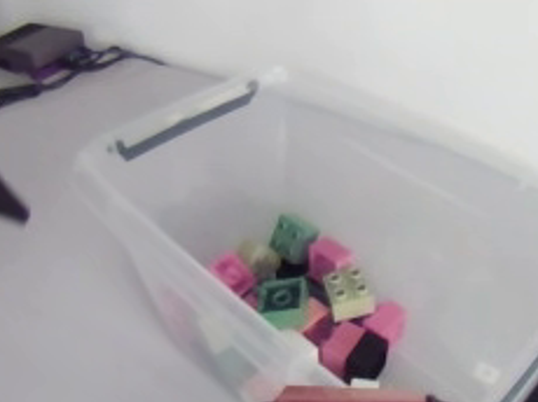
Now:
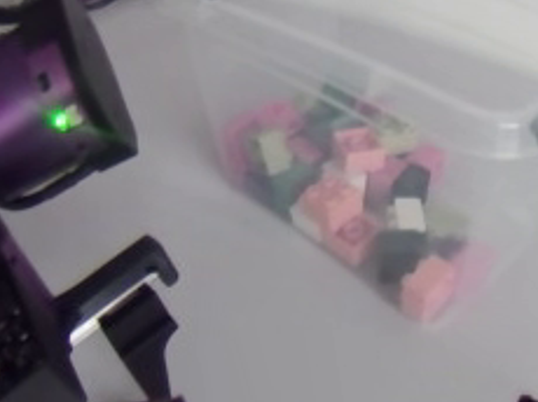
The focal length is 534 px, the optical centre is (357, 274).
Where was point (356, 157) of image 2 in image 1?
hidden
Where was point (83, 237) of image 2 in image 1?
out of view
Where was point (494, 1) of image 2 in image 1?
[459, 159]
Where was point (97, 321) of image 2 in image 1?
out of view
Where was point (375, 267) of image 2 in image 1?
out of view
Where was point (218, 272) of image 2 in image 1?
out of view
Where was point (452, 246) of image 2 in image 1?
out of view
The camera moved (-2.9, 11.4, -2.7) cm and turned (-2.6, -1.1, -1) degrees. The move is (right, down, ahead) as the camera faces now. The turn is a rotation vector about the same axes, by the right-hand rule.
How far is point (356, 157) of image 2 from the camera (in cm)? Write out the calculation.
Match in image 1: hidden, so can't triangulate
Depth by eye ≈ 29.0 cm
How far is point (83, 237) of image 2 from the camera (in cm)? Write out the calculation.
Match in image 1: out of view, so can't triangulate
Depth by eye ≈ 39.6 cm
